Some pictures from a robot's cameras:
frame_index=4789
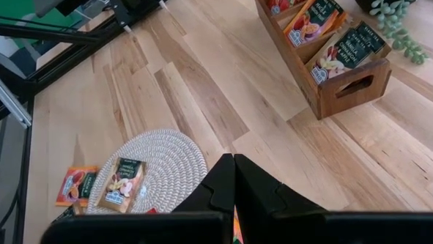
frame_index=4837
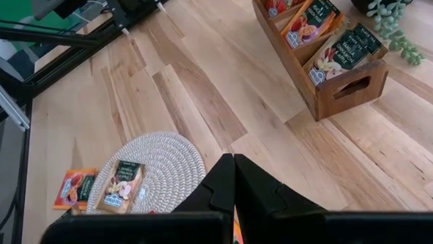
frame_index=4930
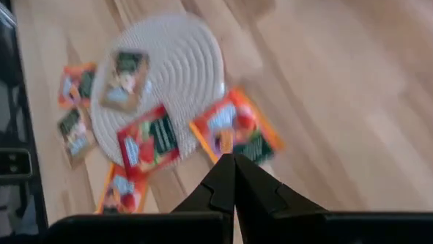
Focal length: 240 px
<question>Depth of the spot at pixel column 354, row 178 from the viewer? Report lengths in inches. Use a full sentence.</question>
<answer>The depth of the spot at pixel column 354, row 178 is 7.4 inches.</answer>
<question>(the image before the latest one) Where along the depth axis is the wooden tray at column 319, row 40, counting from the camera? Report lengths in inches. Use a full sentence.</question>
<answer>The camera's distance to the wooden tray at column 319, row 40 comes out to 11.7 inches.</answer>
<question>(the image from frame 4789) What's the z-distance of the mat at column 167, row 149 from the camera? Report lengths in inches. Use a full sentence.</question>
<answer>The depth of the mat at column 167, row 149 is 13.9 inches.</answer>
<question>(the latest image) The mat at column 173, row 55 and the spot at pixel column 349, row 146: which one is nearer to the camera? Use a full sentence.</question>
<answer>Between the mat at column 173, row 55 and the spot at pixel column 349, row 146, the one more in the foreground is the spot at pixel column 349, row 146.</answer>
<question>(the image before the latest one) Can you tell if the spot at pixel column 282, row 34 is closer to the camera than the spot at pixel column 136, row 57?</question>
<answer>yes</answer>
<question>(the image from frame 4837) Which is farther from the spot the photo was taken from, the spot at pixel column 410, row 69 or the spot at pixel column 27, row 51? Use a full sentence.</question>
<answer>Comparing the spot at pixel column 27, row 51 and the spot at pixel column 410, row 69, the more distant object is the spot at pixel column 27, row 51.</answer>
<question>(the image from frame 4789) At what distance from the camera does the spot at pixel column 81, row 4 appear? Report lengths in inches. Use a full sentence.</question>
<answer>The z-distance from the camera to the spot at pixel column 81, row 4 is 31.0 inches.</answer>
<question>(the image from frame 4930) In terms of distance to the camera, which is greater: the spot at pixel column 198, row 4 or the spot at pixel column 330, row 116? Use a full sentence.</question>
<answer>Of the spot at pixel column 198, row 4 and the spot at pixel column 330, row 116, the one with the larger depth is the spot at pixel column 198, row 4.</answer>
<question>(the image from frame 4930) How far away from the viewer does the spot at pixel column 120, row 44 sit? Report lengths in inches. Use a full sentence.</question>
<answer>The camera's distance to the spot at pixel column 120, row 44 comes out to 12.6 inches.</answer>
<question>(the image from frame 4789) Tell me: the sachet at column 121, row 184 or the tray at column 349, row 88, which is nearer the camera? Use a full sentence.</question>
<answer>The nearer to the camera, of the sachet at column 121, row 184 and the tray at column 349, row 88, is the tray.</answer>
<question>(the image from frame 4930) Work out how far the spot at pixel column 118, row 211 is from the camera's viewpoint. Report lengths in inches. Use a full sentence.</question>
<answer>The spot at pixel column 118, row 211 sits 10.8 inches from the camera.</answer>
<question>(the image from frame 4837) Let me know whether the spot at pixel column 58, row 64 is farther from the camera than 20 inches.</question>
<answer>yes</answer>
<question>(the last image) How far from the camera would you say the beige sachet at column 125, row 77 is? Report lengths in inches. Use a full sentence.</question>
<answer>The beige sachet at column 125, row 77 sits 11.6 inches from the camera.</answer>
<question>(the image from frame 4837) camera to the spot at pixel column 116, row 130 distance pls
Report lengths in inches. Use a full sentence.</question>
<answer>The camera's distance to the spot at pixel column 116, row 130 comes out to 16.8 inches.</answer>
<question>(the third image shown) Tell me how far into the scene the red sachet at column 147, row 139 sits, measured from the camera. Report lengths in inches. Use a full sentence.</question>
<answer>The photo places the red sachet at column 147, row 139 at a depth of 10.5 inches.</answer>
